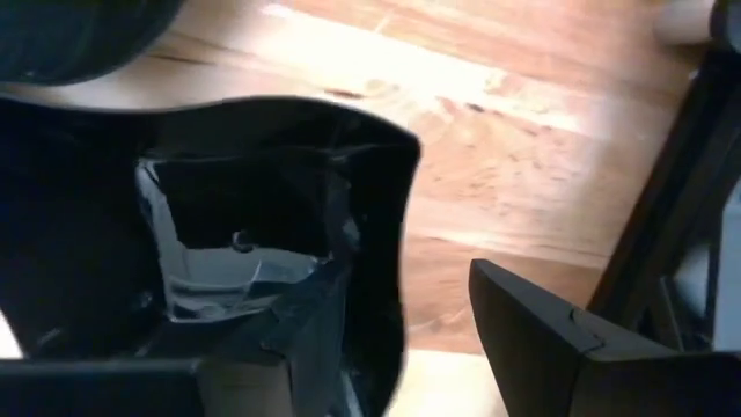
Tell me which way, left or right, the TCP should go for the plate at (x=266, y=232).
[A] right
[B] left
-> B
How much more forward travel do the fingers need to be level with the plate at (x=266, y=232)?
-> 0.8 centimeters
